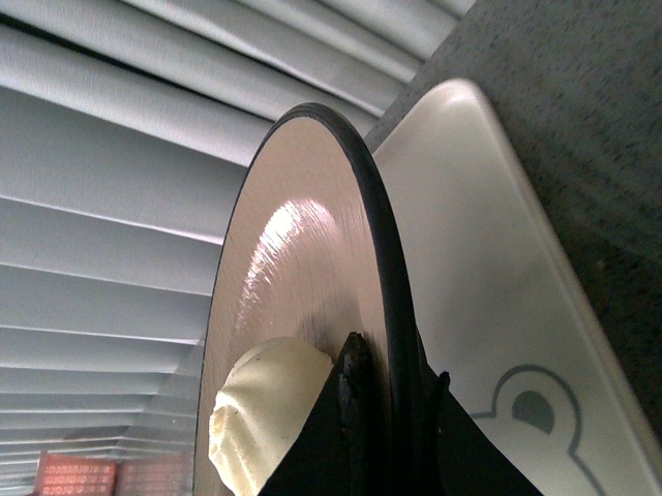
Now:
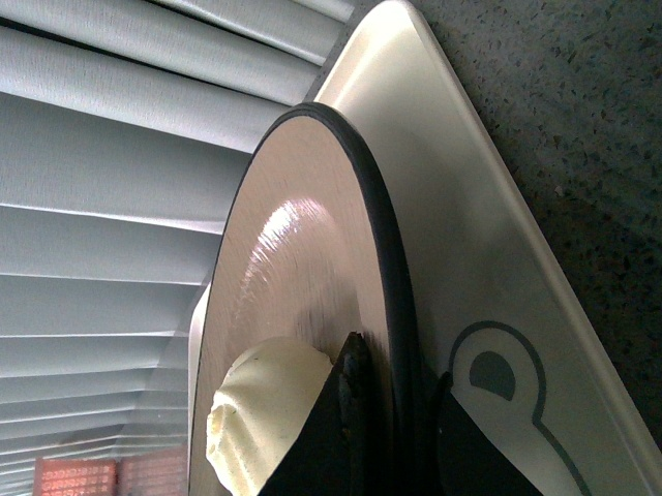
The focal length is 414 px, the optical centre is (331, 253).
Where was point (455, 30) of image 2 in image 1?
[514, 113]
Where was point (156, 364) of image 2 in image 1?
[174, 370]
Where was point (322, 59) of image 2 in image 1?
[378, 111]
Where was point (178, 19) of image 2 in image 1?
[261, 69]
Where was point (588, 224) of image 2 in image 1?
[623, 295]
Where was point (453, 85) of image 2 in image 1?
[510, 161]
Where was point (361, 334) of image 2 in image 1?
on the gripper
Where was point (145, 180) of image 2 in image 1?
[201, 200]
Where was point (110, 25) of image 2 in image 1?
[204, 71]
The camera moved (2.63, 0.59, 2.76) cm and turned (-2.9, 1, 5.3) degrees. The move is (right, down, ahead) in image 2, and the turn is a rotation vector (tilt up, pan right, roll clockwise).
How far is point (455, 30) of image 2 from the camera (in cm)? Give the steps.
Same point in image 1: (514, 113)
Lens distortion: small
Without the rotation = (514, 113) rotated by (2.9, -1, -5.3) degrees = (494, 74)
Parallax in y = 74 - 30 = 44 px
Pixels from centre = 74 - 253 = -179 px
Depth = (focal length * move down - pixels from centre * move ahead) / parallax = (414 * 0.59 - (-179) * 2.76) / 44 = (244.26 - (-494.04)) / 44 = 738.3 / 44 = 16.8 cm
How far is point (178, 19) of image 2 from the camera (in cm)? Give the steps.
Same point in image 1: (261, 69)
Lens distortion: small
Without the rotation = (261, 69) rotated by (2.9, -1, -5.3) degrees = (234, 51)
Parallax in x = 234 - 178 = 56 px
Pixels from centre = 234 - 331 = -97 px
Depth = (focal length * move right - pixels from centre * move ahead) / parallax = (414 * 2.63 - (-97) * 2.76) / 56 = (1088.82 - (-267.72)) / 56 = 1356.54 / 56 = 24.2 cm
